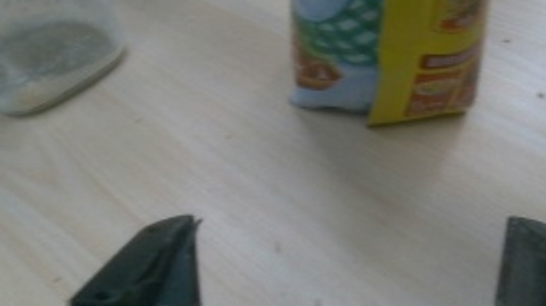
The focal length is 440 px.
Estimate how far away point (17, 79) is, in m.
0.19
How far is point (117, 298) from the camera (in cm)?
6.3
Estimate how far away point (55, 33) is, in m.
0.19
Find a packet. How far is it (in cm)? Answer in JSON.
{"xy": [389, 25], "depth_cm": 13.0}
